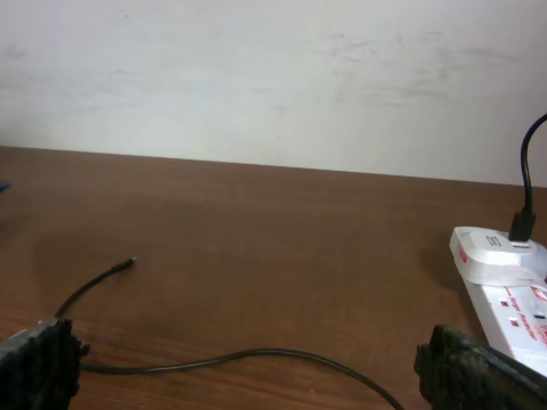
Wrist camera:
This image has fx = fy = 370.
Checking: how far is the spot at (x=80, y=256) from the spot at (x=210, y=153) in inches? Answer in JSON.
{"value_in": 11.7}
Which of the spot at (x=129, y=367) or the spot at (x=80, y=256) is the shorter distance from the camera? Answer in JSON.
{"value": "spot at (x=129, y=367)"}
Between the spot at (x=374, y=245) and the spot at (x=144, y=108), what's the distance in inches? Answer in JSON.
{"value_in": 17.1}
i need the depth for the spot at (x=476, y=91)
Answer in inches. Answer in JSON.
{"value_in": 20.6}
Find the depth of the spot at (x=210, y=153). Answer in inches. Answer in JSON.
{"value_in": 25.0}
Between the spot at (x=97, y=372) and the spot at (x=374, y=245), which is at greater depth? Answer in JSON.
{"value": "spot at (x=374, y=245)"}
